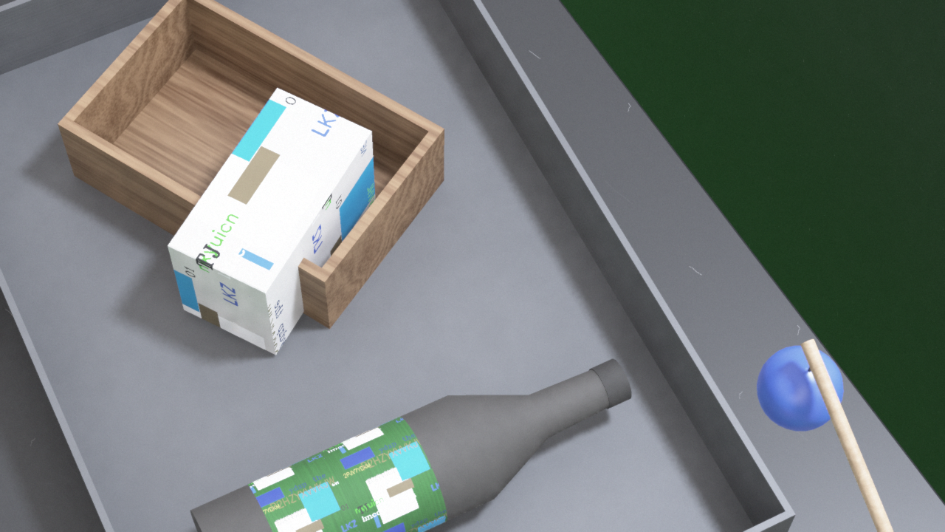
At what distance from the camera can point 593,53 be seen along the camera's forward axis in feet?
4.863

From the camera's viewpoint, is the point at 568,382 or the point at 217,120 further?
the point at 217,120

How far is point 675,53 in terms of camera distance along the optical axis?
6.232 ft

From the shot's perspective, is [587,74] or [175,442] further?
[587,74]

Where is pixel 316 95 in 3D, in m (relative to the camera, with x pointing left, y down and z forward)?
(0.116, -0.126, 1.416)

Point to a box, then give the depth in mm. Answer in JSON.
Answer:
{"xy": [272, 219], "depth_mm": 1290}

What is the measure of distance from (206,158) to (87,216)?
0.097 m

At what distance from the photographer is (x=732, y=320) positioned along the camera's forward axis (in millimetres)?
1373

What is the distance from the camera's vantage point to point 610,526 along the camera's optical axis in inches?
50.90

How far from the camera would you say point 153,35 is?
4.585 feet

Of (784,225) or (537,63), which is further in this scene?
(784,225)

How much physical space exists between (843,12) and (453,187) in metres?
0.382

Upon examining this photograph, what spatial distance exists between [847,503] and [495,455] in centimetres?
25.3

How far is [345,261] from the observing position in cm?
131.6

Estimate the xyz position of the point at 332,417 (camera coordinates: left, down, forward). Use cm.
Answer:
(9.7, 10.5, 132.8)

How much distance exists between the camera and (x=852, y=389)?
4.423 feet

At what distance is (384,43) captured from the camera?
148.0cm

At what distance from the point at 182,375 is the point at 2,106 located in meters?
0.271

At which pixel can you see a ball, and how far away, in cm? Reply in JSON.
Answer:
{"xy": [794, 390], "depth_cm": 87.0}
